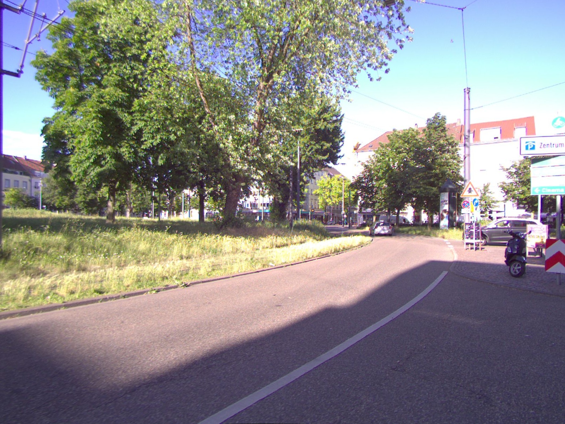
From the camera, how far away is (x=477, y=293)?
6935 mm

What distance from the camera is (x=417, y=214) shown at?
199 feet

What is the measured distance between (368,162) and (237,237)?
1736 inches

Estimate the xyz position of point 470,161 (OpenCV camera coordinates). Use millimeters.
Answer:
(37013, -9546, 70437)

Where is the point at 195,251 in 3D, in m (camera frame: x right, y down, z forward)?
(-3.38, 1.47, 13.32)

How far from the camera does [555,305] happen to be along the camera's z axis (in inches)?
247

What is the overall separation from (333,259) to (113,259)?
23.8 feet

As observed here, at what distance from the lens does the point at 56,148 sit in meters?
24.9

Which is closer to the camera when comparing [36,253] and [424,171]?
[36,253]

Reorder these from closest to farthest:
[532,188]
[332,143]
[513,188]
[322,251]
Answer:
[532,188]
[322,251]
[513,188]
[332,143]

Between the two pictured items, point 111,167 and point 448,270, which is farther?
point 111,167

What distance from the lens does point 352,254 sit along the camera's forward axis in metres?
14.2

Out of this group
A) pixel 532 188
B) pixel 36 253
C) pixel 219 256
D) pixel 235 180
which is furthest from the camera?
pixel 235 180

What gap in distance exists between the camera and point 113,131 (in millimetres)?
20707

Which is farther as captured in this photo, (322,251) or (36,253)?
(322,251)

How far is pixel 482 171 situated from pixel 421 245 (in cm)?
6083

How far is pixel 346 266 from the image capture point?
1058cm

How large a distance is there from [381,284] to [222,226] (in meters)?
11.9

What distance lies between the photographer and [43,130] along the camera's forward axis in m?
20.5

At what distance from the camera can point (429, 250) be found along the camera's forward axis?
51.8 feet

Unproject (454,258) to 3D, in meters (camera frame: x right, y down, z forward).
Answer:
(5.97, 1.57, 12.42)

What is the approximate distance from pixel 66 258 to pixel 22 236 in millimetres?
1717

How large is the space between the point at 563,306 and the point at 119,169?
2024 centimetres
